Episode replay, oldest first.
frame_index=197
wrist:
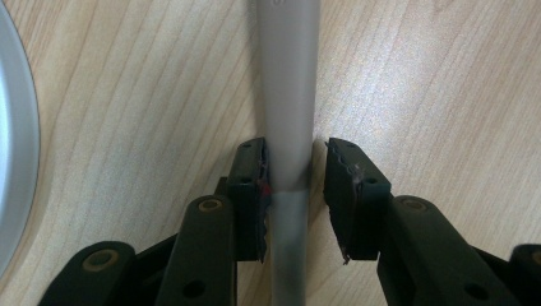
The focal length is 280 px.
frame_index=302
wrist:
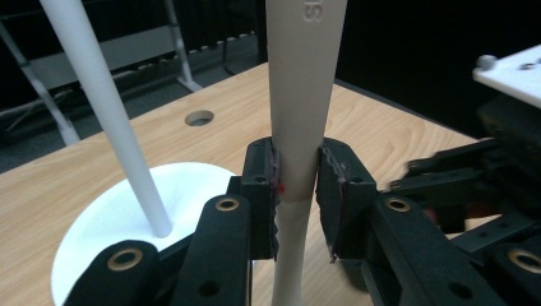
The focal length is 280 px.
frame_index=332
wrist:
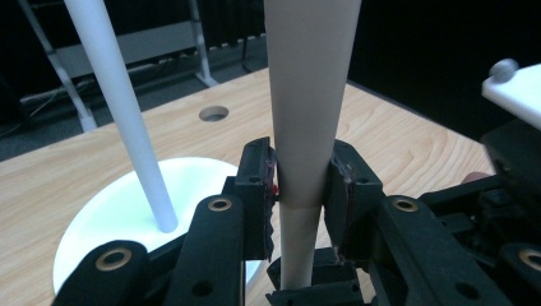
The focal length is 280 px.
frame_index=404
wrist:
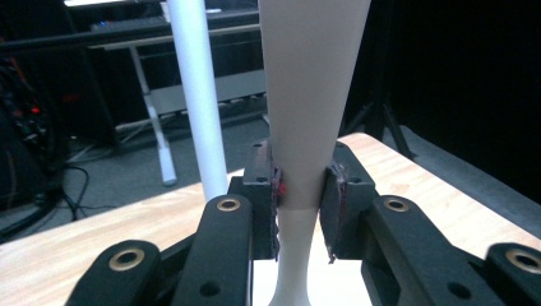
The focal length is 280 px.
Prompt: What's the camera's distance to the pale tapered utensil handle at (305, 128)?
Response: 8 cm.

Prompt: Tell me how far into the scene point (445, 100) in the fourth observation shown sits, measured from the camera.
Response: 136 cm.

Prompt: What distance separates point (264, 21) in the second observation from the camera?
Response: 140 cm.

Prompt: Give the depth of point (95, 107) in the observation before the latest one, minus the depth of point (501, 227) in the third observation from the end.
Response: 152 cm.

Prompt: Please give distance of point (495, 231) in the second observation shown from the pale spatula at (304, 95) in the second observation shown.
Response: 12 cm.

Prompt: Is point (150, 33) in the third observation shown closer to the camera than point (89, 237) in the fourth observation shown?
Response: Nope.

